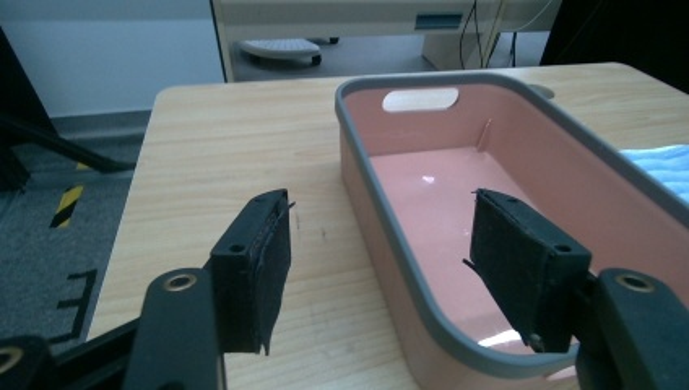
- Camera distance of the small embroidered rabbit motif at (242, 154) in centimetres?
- not in this picture
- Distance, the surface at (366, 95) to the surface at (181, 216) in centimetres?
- 20.4 centimetres
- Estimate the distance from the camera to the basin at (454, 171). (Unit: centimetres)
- 37.5 centimetres
